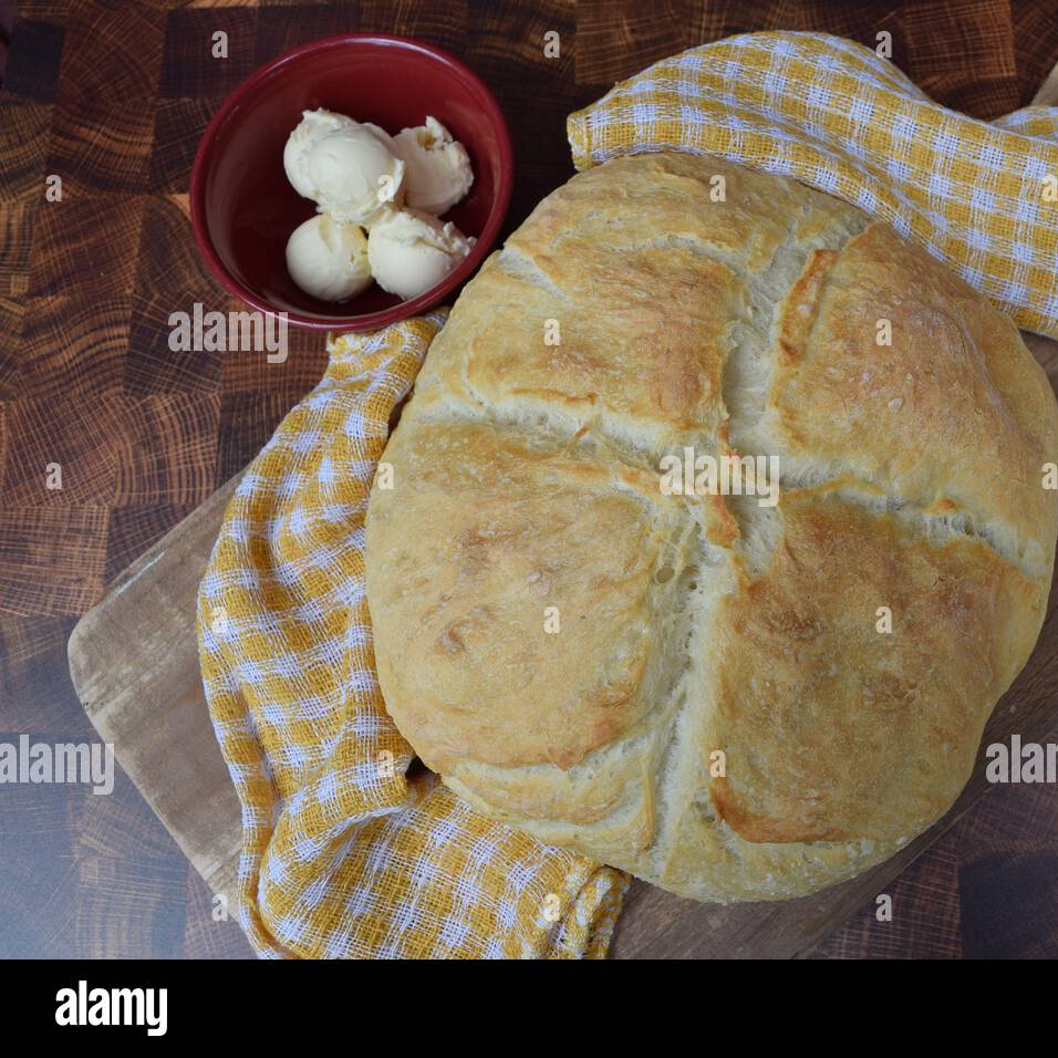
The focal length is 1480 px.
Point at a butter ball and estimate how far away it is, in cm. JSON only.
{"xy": [415, 250], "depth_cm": 55.3}
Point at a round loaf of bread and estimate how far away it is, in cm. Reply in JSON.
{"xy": [717, 580], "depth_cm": 46.4}
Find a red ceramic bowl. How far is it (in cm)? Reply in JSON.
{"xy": [273, 206], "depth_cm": 58.4}
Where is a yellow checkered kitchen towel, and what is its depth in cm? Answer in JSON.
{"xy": [1035, 240], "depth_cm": 56.2}
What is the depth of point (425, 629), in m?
0.471
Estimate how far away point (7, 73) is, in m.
0.654
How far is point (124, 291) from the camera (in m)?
0.630
